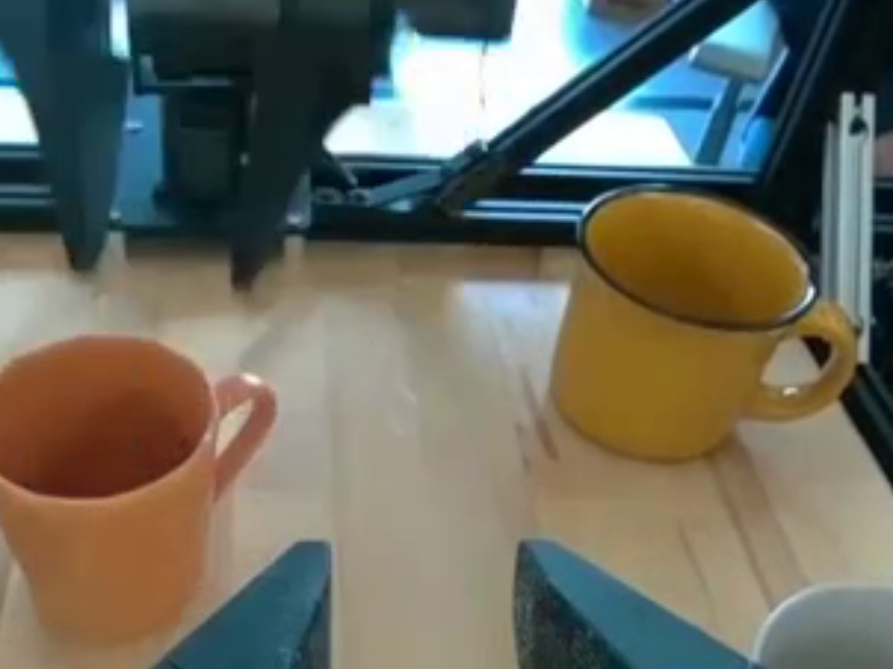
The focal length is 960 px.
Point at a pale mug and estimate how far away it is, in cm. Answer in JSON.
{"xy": [891, 655], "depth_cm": 32.3}
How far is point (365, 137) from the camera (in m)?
0.67
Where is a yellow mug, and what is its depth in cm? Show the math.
Pixel: (672, 264)
Endpoints: (568, 306), (855, 363)
Apparent size = sqrt((855 - 568)^2 + (363 - 306)^2) = 293 px
True size: about 14.0 cm
Distance from the camera = focal length * true size / apparent size = 960 * 14.0 / 293 = 45.9 cm
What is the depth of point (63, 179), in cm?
27.9
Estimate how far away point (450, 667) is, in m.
0.39
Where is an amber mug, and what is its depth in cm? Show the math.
Pixel: (96, 415)
Endpoints: (36, 602), (155, 341)
Apparent size = sqrt((155 - 36)^2 + (602 - 341)^2) = 287 px
True size: about 11.3 cm
Distance from the camera = focal length * true size / apparent size = 960 * 11.3 / 287 = 37.8 cm
